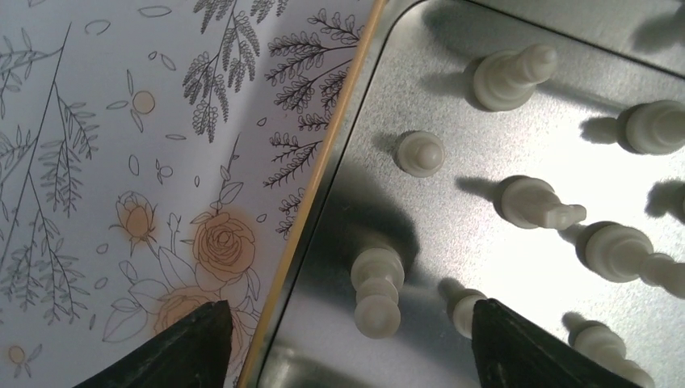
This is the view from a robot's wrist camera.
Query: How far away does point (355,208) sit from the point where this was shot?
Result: Approximately 13.1 cm.
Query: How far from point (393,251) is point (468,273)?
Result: Approximately 2.9 cm.
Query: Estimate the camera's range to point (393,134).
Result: Approximately 12.6 cm.
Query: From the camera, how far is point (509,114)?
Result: Approximately 12.1 cm.
